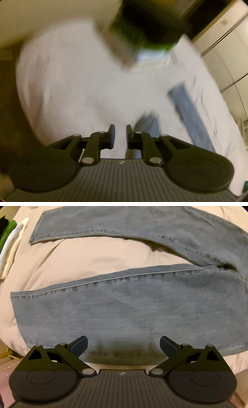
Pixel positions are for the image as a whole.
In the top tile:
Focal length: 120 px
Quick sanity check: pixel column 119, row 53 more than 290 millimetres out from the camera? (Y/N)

Y

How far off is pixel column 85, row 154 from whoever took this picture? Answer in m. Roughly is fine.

0.07

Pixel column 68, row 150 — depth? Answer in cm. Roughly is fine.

7

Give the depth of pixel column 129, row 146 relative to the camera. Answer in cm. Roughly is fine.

10

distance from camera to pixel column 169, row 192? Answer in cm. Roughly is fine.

4

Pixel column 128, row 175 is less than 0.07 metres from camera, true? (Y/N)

Y

